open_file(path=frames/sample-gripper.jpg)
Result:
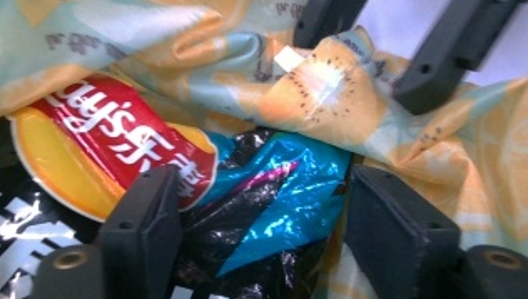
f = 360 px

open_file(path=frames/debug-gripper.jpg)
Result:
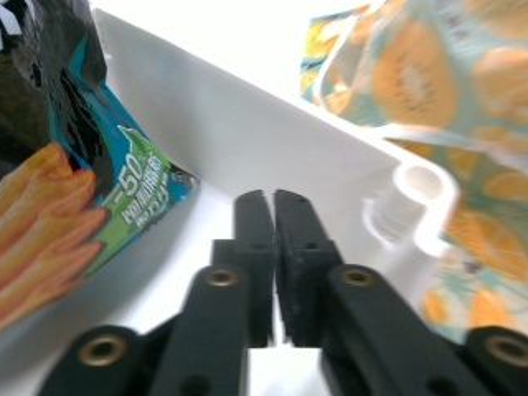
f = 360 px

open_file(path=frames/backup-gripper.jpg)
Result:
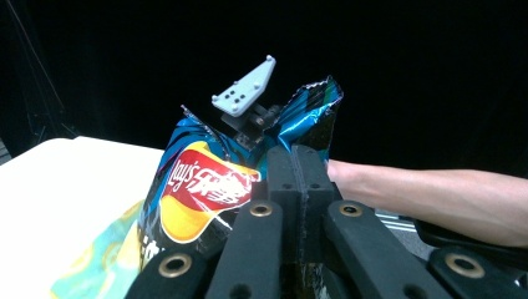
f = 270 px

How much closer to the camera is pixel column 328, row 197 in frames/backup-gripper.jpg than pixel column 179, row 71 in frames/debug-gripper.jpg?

8.2 centimeters

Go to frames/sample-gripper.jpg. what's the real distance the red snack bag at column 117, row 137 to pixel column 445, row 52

10.6 centimeters

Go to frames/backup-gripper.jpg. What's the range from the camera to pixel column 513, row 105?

112.7 centimeters

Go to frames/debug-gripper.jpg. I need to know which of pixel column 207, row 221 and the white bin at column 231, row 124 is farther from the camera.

Pixel column 207, row 221

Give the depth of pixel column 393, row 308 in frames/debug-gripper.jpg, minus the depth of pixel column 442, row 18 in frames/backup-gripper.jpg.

-94.2 centimeters

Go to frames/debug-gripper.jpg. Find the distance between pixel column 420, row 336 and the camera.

5.8 centimeters

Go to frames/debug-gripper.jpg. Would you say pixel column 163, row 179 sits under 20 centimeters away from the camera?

Yep

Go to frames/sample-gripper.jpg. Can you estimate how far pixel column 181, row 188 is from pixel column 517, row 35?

21.7 centimeters

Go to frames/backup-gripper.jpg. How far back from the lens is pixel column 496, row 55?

104.3 centimeters

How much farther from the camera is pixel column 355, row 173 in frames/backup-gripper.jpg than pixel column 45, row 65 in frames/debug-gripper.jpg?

23.4 centimeters

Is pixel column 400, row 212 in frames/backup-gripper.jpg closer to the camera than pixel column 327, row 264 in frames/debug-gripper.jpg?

Nope

